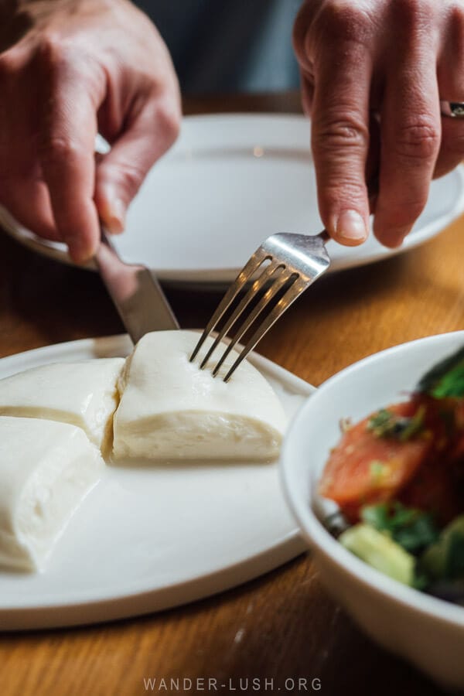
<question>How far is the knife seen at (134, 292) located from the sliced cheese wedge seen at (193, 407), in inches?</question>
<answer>About 4.0 inches, straight-line.</answer>
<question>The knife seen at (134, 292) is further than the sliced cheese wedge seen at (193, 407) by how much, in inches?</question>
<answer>Just about 3.3 inches.</answer>
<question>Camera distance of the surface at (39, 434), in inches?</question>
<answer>Estimated at 16.3 inches.</answer>
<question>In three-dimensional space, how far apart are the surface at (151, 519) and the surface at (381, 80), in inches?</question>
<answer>Roughly 9.4 inches.</answer>
